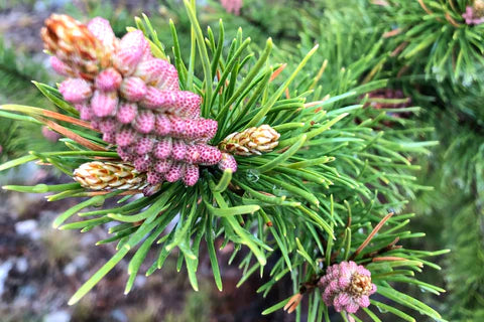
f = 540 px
Operator: Estimate the actual length of the small pink cone at branch tip at [131, 100]. I need it in m.
Robot: 0.04 metres
Operator: How wide does the hand have to open to take the small pink cone at branch tip at [131, 100] (m)?
Robot: 0.02 metres
Operator: distance from the small pink cone at branch tip at [131, 100] to the brown scaly bud at [109, 176] (m)?
Robot: 0.02 metres
Operator: What distance separates the brown scaly bud at [109, 176] from the camera (m)?
Robot: 0.11 metres
Operator: Report the depth value at the small pink cone at branch tip at [131, 100]. I need it in m.
Robot: 0.10 metres
